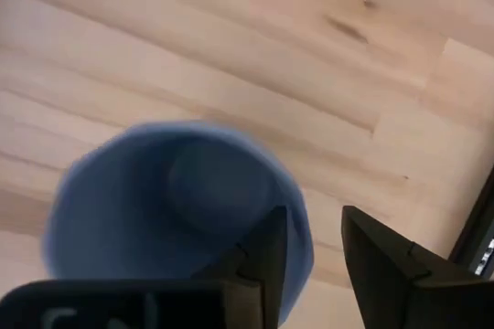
The cyan mug @ (x=166, y=195), left of the hand or right of it?
1) right
2) left
2
The cyan mug @ (x=166, y=195): how far in front of the fingers, along the direction the hand points?
1) 7.3 cm
2) 4.3 cm
1
